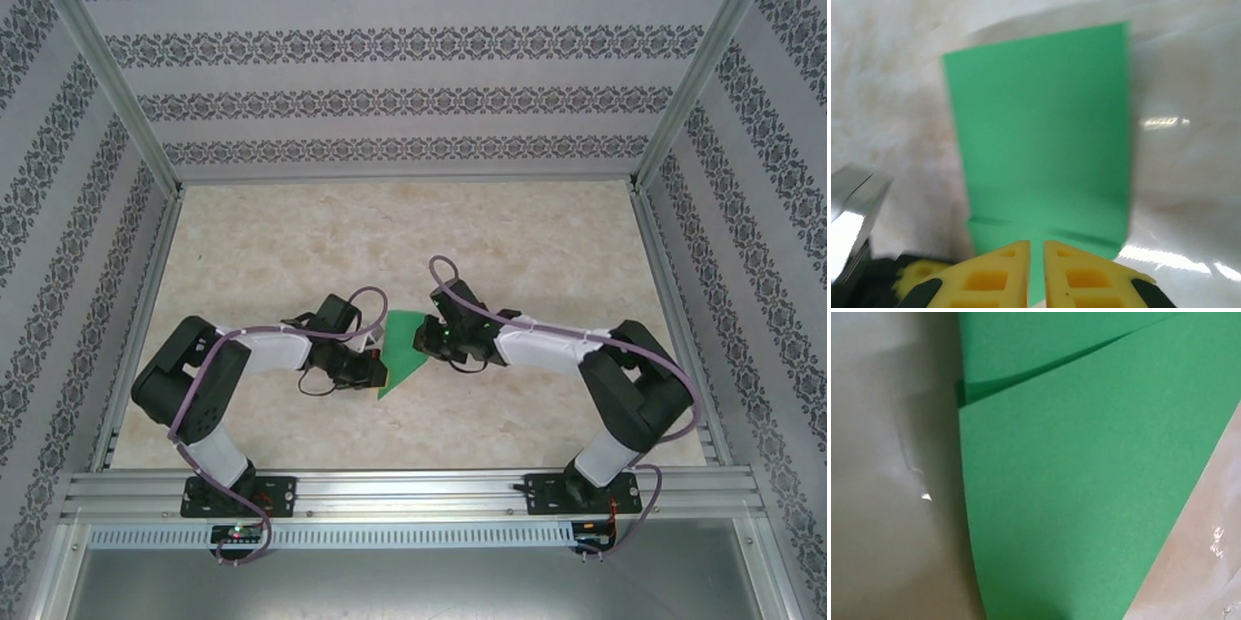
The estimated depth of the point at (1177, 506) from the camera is 10.3 cm.
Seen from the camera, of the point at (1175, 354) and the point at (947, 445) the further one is the point at (1175, 354).
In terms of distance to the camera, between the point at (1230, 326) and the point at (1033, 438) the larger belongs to the point at (1230, 326).
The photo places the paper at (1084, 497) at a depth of 8.1 cm.
